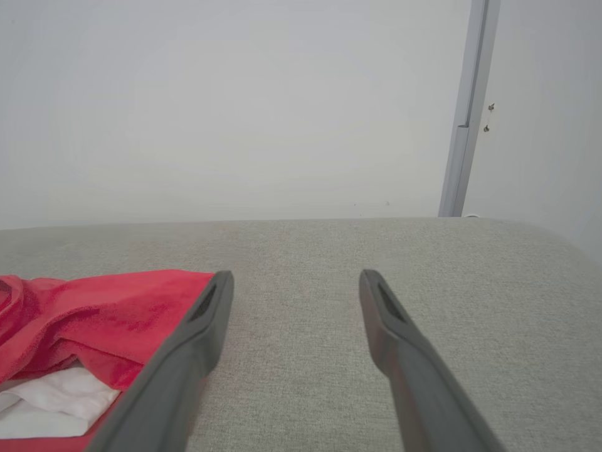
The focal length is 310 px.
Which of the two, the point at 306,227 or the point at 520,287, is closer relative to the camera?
the point at 520,287

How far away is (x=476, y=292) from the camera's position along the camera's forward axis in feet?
1.015

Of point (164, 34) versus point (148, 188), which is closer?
point (164, 34)

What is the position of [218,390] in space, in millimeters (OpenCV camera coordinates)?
(-61, 122, 228)

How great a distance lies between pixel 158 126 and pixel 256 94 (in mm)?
208

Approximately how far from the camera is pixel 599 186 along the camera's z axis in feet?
2.170

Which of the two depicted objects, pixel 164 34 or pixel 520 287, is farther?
pixel 164 34

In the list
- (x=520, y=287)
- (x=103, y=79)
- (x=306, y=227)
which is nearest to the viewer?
(x=520, y=287)

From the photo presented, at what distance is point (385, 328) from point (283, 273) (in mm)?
265

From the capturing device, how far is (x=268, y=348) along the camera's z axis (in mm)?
256

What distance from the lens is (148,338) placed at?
0.214 metres

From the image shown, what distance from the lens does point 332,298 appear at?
303mm

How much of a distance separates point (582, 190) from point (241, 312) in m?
0.774

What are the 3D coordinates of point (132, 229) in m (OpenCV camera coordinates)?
(-0.267, 0.005, 0.479)

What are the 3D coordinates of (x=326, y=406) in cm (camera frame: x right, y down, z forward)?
(1.8, 12.5, 21.6)

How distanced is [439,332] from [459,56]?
491 mm

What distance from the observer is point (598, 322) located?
0.270m

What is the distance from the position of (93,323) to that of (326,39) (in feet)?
1.747

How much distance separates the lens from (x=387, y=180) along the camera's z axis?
2.097 feet

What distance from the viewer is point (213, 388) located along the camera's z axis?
0.229 metres

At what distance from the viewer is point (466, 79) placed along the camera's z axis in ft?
1.815

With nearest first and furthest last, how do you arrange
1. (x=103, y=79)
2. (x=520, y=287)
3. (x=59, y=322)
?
(x=59, y=322)
(x=520, y=287)
(x=103, y=79)

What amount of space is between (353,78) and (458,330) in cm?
45.3
